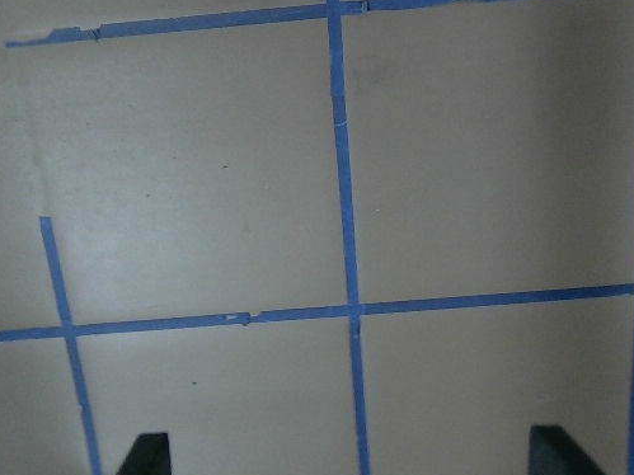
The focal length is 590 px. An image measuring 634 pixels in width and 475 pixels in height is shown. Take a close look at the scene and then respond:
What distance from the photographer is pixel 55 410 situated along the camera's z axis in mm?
526

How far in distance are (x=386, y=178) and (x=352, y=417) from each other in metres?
0.215

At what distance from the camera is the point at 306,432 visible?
1.741ft

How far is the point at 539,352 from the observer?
0.509 meters

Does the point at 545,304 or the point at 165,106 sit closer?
the point at 165,106

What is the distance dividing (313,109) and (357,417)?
0.270 m

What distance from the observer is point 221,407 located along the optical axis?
1.719 feet

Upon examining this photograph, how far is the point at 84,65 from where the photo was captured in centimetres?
44.5

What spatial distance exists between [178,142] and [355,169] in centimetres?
14.0

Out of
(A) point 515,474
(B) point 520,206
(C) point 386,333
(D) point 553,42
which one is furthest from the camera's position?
(A) point 515,474

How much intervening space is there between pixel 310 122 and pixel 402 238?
0.119m

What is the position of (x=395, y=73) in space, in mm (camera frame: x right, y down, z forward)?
(59, -124, 446)

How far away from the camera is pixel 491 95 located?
0.451 m

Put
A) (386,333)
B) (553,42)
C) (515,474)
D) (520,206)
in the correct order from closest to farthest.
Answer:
(553,42) < (520,206) < (386,333) < (515,474)

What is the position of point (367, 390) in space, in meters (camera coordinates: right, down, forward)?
(0.044, 0.134, 0.519)

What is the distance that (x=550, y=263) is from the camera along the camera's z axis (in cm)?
48.7

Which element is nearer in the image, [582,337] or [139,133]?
[139,133]

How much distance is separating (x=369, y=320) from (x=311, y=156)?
147mm

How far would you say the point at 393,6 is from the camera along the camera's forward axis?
433 millimetres

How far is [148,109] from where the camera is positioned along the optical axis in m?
0.454

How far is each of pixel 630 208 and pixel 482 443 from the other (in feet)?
0.781

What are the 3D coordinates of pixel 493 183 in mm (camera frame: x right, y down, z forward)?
(139, -43, 469)

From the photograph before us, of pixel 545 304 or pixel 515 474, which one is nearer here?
pixel 545 304
